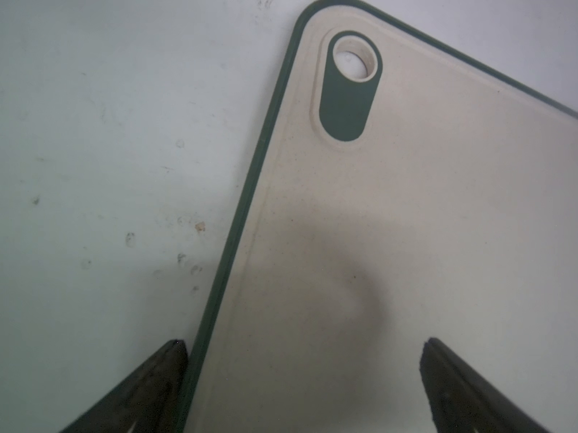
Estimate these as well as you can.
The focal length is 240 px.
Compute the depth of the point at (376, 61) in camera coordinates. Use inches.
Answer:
4.8 in
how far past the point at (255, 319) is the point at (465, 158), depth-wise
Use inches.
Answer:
1.1 in
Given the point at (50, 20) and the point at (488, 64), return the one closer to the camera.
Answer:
The point at (50, 20)
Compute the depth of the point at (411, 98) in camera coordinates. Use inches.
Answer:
4.9 in
